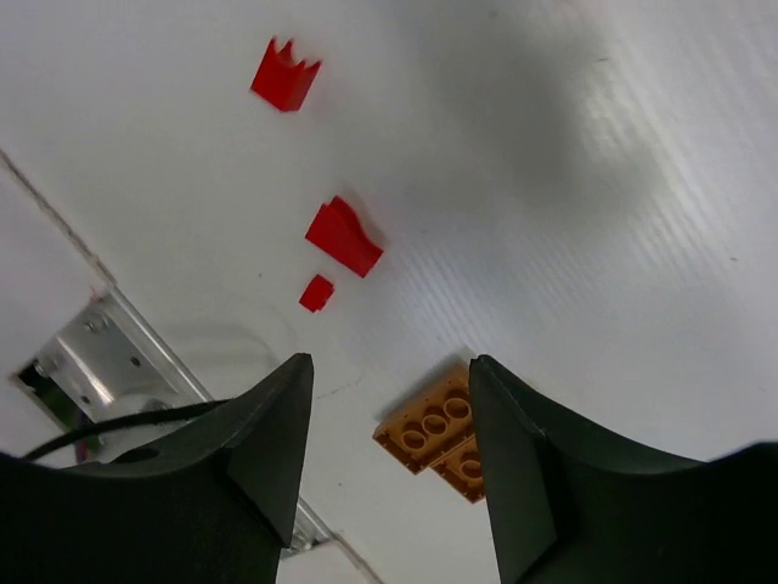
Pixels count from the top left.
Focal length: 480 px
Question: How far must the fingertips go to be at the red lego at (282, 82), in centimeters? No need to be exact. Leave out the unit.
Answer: 12

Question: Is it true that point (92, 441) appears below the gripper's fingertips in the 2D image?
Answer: yes

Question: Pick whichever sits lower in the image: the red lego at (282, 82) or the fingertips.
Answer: the fingertips

